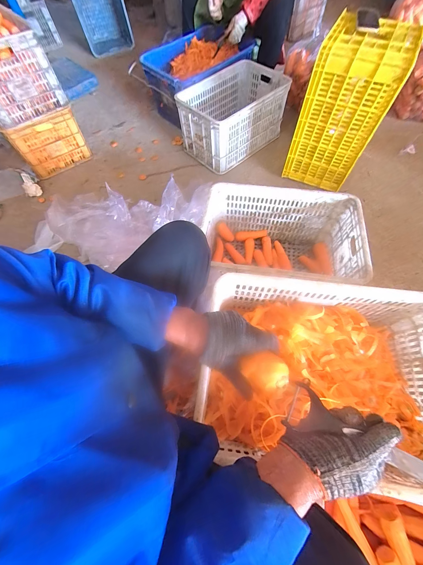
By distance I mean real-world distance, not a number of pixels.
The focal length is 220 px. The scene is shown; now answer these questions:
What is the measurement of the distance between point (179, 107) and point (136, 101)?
0.659 metres

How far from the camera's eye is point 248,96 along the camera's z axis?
1325 mm

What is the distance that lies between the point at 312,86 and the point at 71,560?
4.041 feet

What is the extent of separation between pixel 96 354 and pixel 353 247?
2.665 feet

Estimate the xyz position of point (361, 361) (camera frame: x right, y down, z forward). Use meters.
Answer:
(0.411, 0.217, 0.611)

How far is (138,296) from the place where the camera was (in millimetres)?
348

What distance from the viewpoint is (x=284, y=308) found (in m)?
0.684

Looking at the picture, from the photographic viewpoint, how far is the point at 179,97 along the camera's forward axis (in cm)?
110.1

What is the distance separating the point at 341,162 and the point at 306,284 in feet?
2.531

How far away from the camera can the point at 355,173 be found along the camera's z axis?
1221mm

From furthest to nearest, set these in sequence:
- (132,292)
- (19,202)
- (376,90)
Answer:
(19,202) → (376,90) → (132,292)

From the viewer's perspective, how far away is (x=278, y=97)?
3.712ft

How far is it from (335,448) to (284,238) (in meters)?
0.879

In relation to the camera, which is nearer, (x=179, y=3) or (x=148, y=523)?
(x=148, y=523)

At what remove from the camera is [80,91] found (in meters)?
1.551

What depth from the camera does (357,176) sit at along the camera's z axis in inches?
47.87

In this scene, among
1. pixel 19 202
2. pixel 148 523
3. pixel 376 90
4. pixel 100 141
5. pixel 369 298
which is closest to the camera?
pixel 148 523

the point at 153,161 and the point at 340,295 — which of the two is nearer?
the point at 340,295

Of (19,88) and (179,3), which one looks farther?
(179,3)

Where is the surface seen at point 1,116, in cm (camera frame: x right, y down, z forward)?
(-96.7, -76.2, 102.4)

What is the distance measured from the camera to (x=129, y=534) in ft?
0.601

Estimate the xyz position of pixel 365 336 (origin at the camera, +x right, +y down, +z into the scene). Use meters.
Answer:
(0.441, 0.153, 0.636)

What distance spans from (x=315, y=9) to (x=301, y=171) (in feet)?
5.766
